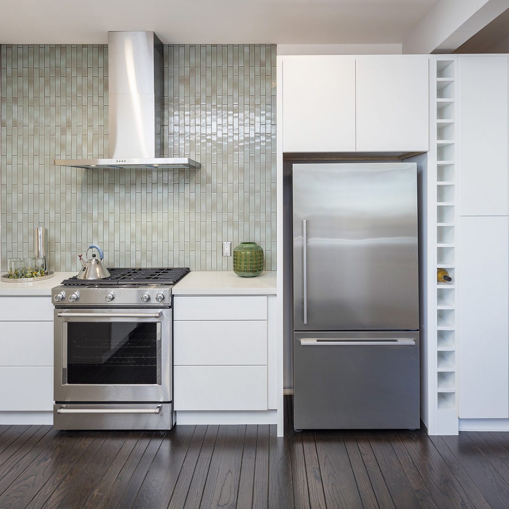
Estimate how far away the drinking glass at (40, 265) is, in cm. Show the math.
Edge pixels: (39, 257), (41, 276)
True span ≈ 13.6 cm
Span in pixels = √((41 − 39)² + (276 − 257)²) = 19 px
Focal length ≈ 440 px
Depth = focal length × true span ÷ span in pixels = 440 × 13.6 ÷ 19 = 314.9 cm
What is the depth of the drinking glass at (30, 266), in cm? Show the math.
Edge pixels: (29, 257), (30, 277)
True span ≈ 13.4 cm
Span in pixels = √((30 − 29)² + (277 − 257)²) = 20 px
Depth = focal length × true span ÷ span in pixels = 440 × 13.4 ÷ 20 = 294.8 cm
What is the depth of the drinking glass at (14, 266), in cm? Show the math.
Edge pixels: (15, 257), (15, 278)
True span ≈ 14.1 cm
Span in pixels = 278 − 257 = 21 px
Depth = focal length × true span ÷ span in pixels = 440 × 14.1 ÷ 21 = 295.4 cm
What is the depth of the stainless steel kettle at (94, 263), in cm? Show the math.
Edge pixels: (93, 244), (93, 280)
True span ≈ 22.6 cm
Span in pixels = 280 − 244 = 36 px
Depth = focal length × true span ÷ span in pixels = 440 × 22.6 ÷ 36 = 276.2 cm
